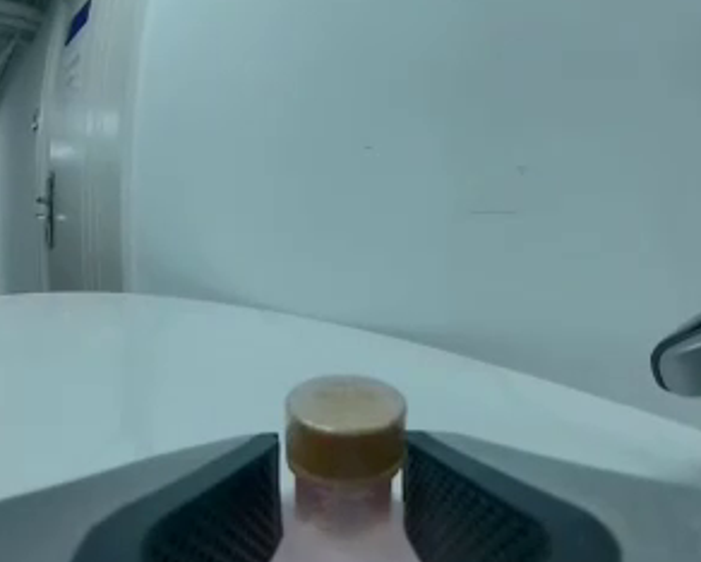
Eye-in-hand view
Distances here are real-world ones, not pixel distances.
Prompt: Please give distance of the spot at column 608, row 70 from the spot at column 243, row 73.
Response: Approximately 549mm.

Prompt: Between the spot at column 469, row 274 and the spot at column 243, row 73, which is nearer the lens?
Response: The spot at column 469, row 274.

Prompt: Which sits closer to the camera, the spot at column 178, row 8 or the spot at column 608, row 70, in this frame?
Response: The spot at column 608, row 70.

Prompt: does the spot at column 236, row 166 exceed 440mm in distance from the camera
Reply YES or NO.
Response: YES.

